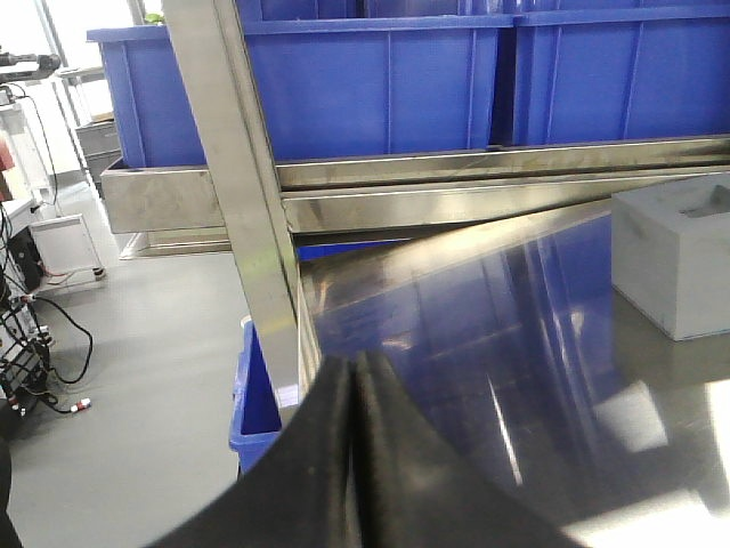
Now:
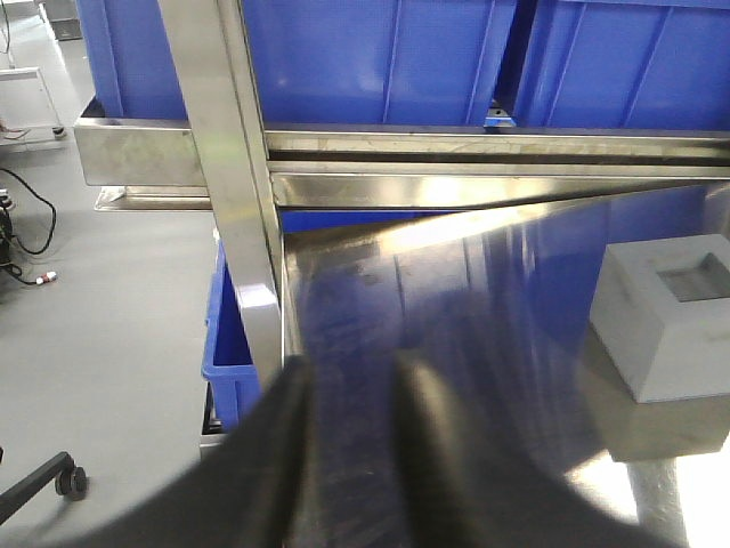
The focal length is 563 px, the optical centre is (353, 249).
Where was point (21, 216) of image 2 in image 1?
[59, 350]
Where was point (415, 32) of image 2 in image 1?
[408, 69]
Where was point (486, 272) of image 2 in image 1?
[501, 262]
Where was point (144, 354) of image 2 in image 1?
[175, 472]
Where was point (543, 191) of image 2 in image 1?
[551, 199]
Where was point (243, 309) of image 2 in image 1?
[264, 350]
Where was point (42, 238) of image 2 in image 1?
[79, 368]
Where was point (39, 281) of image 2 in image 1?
[74, 409]
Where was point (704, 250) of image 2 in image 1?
[712, 184]
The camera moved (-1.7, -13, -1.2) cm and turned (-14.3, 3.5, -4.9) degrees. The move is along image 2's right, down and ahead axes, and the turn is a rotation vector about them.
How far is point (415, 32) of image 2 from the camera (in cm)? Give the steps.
In image 1: (408, 69)
Lens distortion: small
Corrected for the turn = (408, 69) rotated by (14.3, -3.5, 4.9) degrees = (401, -97)
Shift in y = -97 − 32 = -129 px
Pixels from centre = -97 − 249 = -346 px
Depth = (focal length × move down − pixels from centre × move ahead) / shift = (563 × (-13) − (-346) × (-1.2)) / (-129) = (-7319 − 415.2) / (-129) = -7734.2 / (-129) = 60.0 cm
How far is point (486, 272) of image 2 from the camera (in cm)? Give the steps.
In image 1: (501, 262)
Lens distortion: small
Corrected for the turn = (501, 262) rotated by (14.3, -3.5, 4.9) degrees = (472, 132)
Shift in y = 132 − 272 = -140 px
Pixels from centre = 132 − 249 = -117 px
Depth = (focal length × move down − pixels from centre × move ahead) / shift = (563 × (-13) − (-117) × (-1.2)) / (-140) = (-7319 − 140.4) / (-140) = -7459.4 / (-140) = 53.3 cm
